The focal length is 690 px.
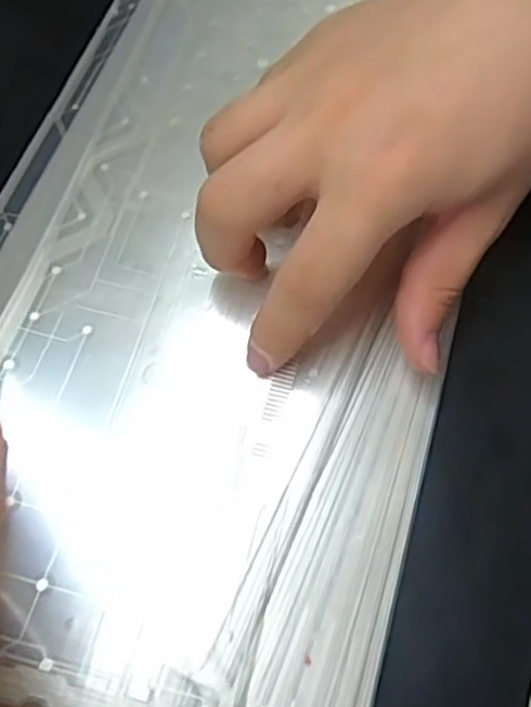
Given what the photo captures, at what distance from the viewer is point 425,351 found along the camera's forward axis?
0.748 ft

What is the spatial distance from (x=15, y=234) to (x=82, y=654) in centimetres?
14.9

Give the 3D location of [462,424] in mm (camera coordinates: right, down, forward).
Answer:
(68, 24, 243)

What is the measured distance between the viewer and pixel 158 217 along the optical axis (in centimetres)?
26.0

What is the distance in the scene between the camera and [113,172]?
10.54 inches

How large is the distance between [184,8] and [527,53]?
0.567 feet

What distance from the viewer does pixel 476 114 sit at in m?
0.184

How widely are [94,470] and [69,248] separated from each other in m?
0.081

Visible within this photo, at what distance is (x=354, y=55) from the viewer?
0.197m

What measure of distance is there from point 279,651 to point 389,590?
3.8 centimetres

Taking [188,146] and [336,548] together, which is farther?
[188,146]

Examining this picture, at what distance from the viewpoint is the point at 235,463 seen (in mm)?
234

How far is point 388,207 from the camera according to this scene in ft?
0.621

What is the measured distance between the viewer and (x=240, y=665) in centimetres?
21.7

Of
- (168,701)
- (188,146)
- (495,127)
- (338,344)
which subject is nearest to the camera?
(495,127)

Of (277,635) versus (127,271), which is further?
(127,271)

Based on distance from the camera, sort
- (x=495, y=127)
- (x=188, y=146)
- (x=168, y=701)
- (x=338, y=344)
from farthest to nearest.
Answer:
(x=188, y=146) → (x=338, y=344) → (x=168, y=701) → (x=495, y=127)

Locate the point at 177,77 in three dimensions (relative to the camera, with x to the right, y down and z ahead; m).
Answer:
(-0.037, -0.117, 0.282)

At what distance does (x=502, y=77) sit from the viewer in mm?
183

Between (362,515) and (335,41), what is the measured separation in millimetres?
151

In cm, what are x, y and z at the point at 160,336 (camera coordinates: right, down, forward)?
(-3.6, -0.7, 24.6)

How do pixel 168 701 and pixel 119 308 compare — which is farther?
pixel 119 308
